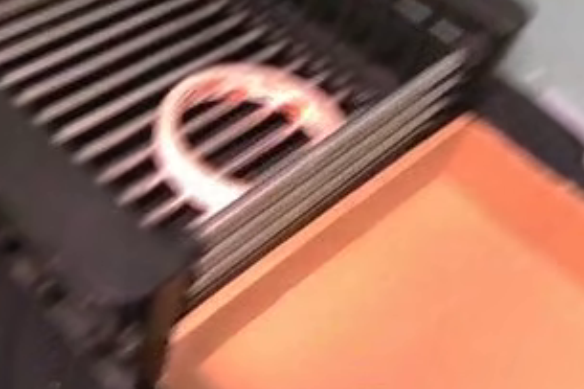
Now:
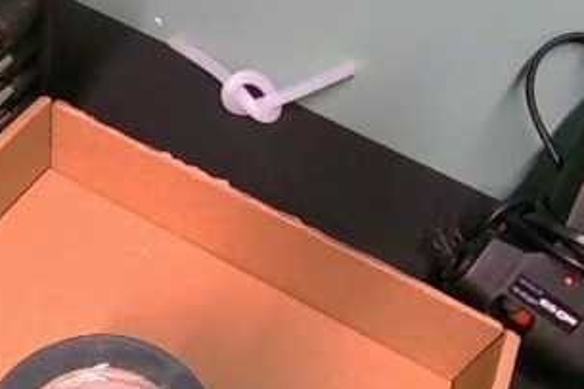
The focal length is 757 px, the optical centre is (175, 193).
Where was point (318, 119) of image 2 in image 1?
out of view
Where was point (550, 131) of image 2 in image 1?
out of view
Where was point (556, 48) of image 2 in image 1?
out of view
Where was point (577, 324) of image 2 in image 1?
out of view
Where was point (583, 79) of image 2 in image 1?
out of view
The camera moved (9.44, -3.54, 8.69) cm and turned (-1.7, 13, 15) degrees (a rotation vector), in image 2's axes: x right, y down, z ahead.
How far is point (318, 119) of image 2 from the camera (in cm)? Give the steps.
In image 1: out of view, so can't triangulate
Depth by eye ≈ 37.7 cm
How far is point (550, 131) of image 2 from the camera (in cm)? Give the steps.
In image 1: out of view, so can't triangulate
Depth by eye ≈ 31.8 cm
